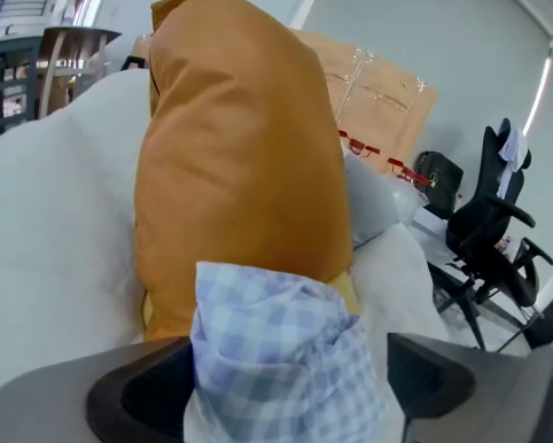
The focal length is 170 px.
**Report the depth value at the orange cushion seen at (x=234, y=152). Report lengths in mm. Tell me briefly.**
Around 148 mm.

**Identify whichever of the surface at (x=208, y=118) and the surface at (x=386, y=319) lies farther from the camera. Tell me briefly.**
Looks like the surface at (x=386, y=319).

